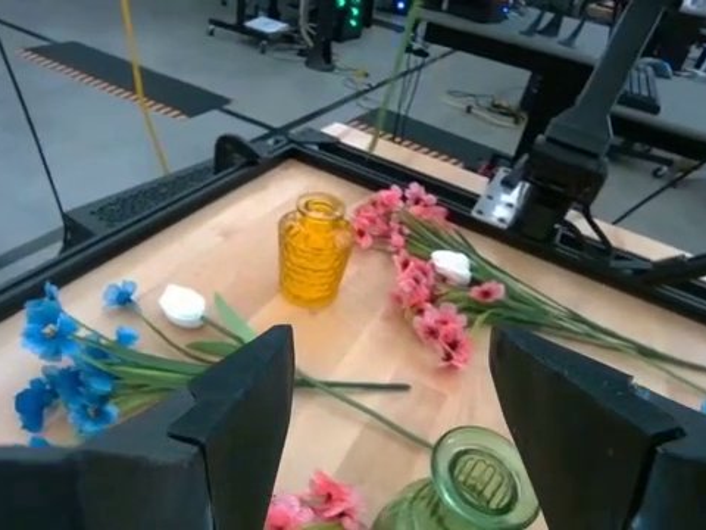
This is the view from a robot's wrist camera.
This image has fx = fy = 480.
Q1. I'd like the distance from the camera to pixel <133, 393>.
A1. About 0.347 m.

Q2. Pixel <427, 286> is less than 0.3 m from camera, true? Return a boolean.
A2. false

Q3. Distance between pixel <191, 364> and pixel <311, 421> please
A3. About 0.106 m.

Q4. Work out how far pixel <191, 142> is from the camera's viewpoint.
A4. About 2.752 m from the camera.

